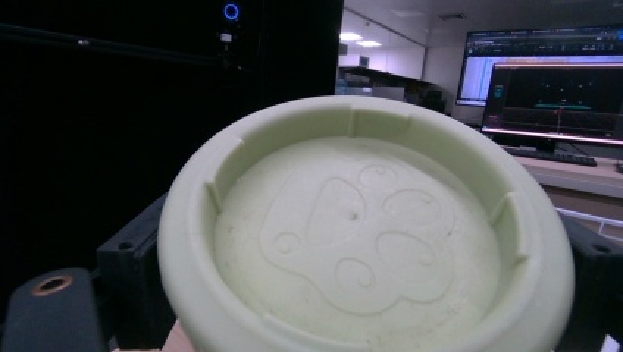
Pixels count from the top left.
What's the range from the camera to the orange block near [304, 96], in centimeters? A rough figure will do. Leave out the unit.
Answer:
not in this picture
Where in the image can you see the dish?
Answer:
[359, 226]
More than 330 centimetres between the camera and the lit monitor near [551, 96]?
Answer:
no
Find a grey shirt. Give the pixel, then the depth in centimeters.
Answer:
no grey shirt visible
